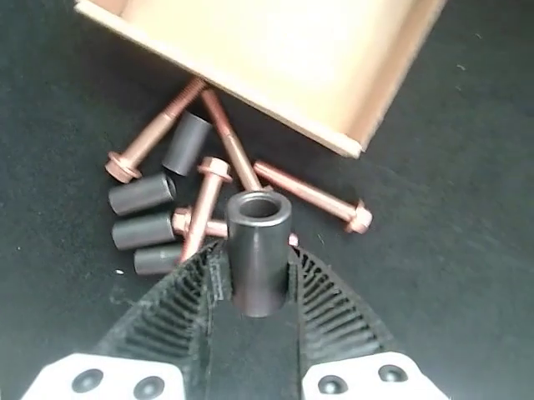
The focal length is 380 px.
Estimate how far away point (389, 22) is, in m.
0.22
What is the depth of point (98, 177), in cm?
23.5
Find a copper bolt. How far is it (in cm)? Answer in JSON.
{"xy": [215, 170], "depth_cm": 22.0}
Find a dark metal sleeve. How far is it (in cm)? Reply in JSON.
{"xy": [254, 247], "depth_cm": 10.9}
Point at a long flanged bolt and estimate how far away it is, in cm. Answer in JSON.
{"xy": [121, 166], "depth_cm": 21.5}
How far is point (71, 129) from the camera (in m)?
0.23
